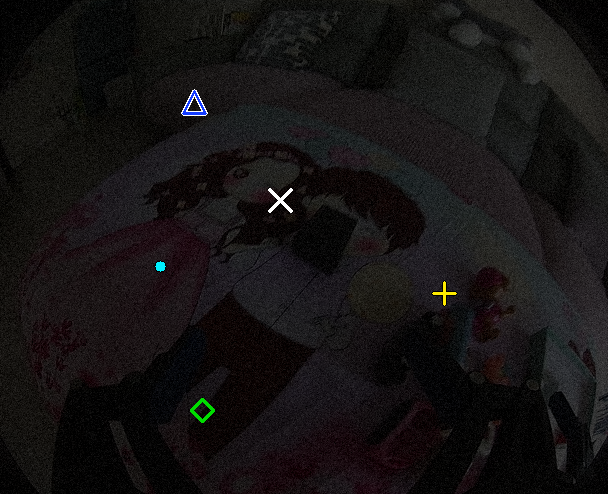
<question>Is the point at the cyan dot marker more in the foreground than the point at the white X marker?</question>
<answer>Yes</answer>
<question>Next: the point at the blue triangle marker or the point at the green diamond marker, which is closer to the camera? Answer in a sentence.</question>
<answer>When the point at the blue triangle marker and the point at the green diamond marker are compared by distance to the camera, the closer is the point at the green diamond marker.</answer>
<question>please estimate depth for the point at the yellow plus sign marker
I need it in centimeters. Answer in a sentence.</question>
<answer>The camera is separated from the point at the yellow plus sign marker by 20.4 centimeters.</answer>
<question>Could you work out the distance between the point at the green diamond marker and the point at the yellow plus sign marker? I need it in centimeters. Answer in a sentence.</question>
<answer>Measured in 3D, the distance from the point at the green diamond marker to the point at the yellow plus sign marker is 23.7 centimeters.</answer>
